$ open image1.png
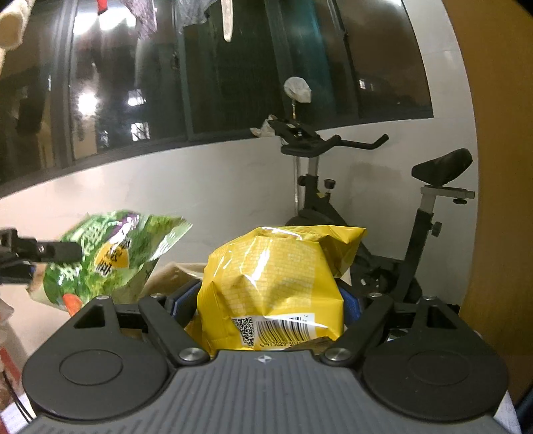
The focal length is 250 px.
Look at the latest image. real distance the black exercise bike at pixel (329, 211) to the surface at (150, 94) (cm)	114
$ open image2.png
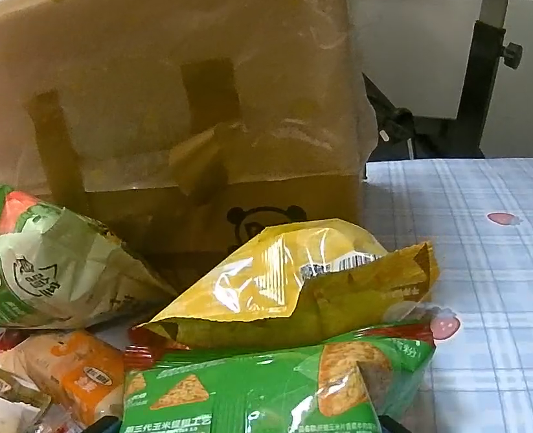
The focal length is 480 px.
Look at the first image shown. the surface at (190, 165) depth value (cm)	120
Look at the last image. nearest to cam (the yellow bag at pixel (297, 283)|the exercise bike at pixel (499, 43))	yellow bag
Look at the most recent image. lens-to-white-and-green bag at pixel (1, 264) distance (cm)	19
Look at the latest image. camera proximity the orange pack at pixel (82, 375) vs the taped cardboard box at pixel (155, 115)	orange pack
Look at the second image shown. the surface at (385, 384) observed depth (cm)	13
